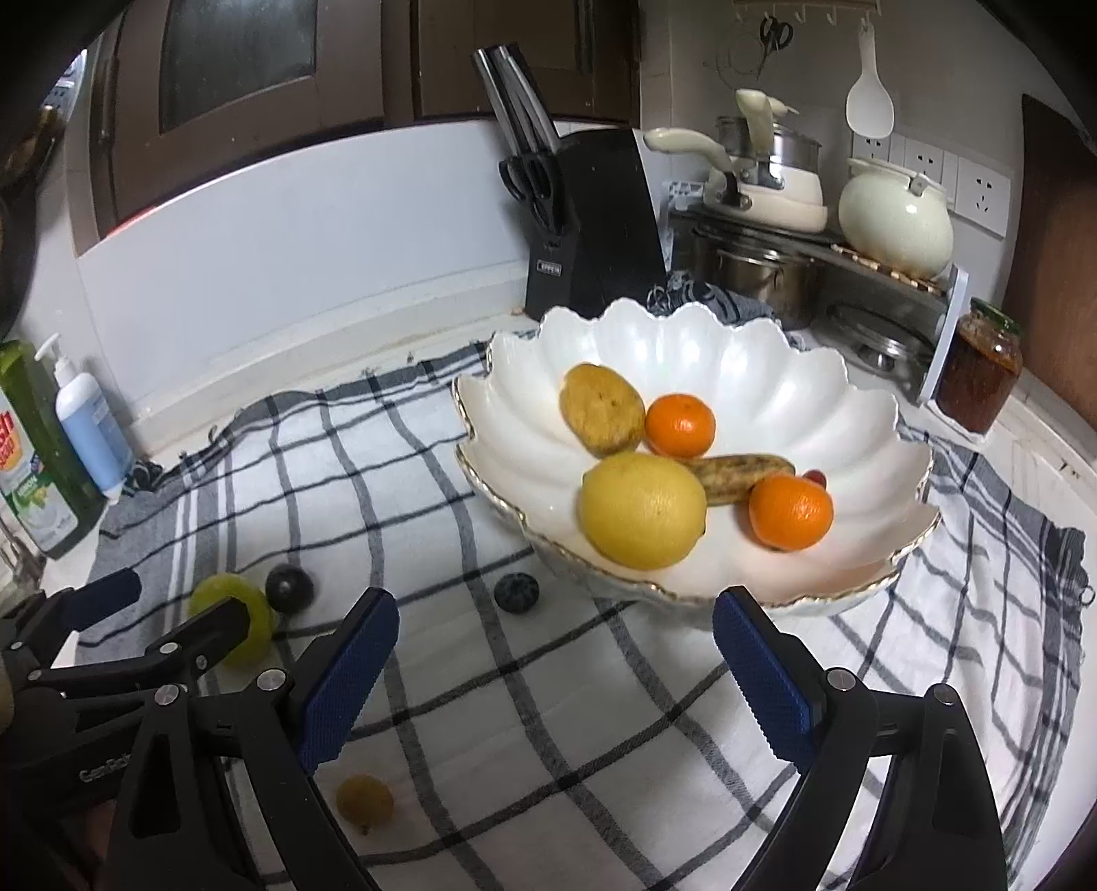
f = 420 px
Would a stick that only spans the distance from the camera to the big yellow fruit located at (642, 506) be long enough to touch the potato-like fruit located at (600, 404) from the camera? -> no
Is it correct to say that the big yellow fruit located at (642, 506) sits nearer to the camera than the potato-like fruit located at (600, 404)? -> yes
